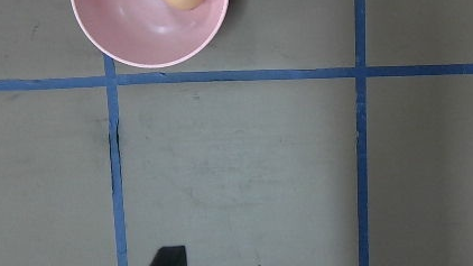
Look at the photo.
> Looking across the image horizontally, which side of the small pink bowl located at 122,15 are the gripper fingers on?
right
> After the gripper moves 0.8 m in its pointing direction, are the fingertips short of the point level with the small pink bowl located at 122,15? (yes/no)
No.
